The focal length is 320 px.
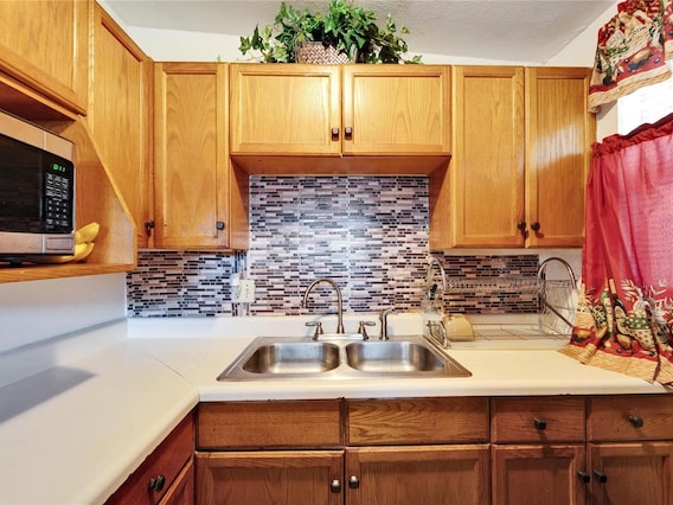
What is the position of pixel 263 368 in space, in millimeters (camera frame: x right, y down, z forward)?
(-334, 530, 1473)

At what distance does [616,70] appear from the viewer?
1239mm

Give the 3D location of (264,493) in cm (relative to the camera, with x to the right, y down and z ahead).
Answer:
(-23, 77, 102)

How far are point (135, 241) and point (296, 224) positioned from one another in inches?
31.9

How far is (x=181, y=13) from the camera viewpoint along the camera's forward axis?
1.56 meters

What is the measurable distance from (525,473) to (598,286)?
764 mm

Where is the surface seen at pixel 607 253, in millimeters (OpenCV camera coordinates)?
(1059, 2, 1235)

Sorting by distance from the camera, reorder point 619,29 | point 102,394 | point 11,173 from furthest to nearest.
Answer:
point 619,29 → point 102,394 → point 11,173

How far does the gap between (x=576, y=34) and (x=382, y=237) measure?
1343 millimetres

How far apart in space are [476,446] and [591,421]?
39 cm

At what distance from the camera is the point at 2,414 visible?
0.84 m

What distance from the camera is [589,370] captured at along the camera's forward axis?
111 cm

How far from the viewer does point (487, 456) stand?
104 cm

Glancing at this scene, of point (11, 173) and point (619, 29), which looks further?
point (619, 29)

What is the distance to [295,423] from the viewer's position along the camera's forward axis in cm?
103

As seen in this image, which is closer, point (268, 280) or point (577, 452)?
point (577, 452)

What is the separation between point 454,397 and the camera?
3.41 feet

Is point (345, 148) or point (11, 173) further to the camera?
point (345, 148)

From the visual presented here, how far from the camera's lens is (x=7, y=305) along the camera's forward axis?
41.4 inches

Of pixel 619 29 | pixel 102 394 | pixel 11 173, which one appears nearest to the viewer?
pixel 11 173

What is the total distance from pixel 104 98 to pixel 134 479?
114 cm

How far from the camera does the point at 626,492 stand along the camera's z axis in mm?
1034

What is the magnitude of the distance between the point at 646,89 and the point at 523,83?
429 millimetres
